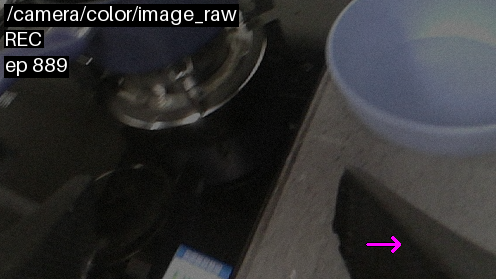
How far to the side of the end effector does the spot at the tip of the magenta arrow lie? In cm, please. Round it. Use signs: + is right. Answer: 3
